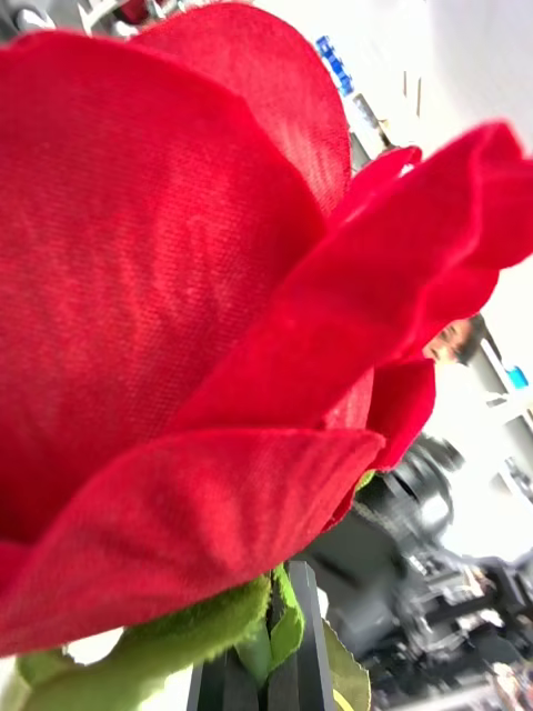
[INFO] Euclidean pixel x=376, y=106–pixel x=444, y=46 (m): 1.5
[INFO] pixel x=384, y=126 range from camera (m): 5.3
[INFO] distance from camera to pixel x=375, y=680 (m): 0.9
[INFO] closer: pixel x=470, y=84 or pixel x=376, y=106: pixel x=470, y=84
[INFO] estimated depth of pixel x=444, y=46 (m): 4.0
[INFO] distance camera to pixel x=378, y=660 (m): 0.9
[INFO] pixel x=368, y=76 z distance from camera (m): 5.3
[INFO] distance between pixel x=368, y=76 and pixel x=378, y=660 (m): 6.1
